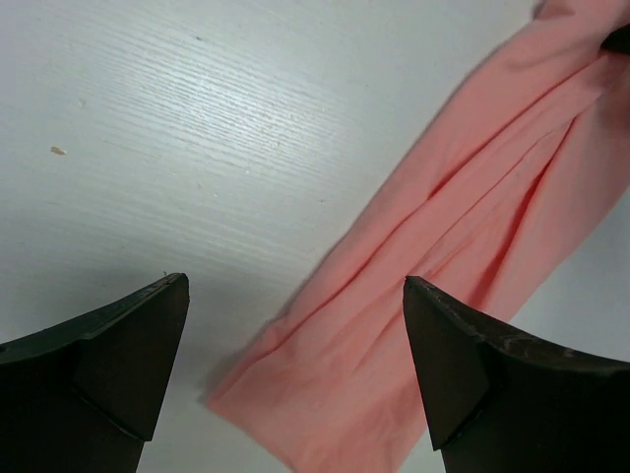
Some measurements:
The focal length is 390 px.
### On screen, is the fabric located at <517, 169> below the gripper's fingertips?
No.

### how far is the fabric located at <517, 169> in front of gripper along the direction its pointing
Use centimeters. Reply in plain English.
Something like 16.1 centimeters.

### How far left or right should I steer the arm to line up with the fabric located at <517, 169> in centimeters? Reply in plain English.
Something like 17.5 centimeters to the right.

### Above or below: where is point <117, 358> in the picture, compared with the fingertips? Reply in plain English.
Point <117, 358> appears below the fingertips in the picture.

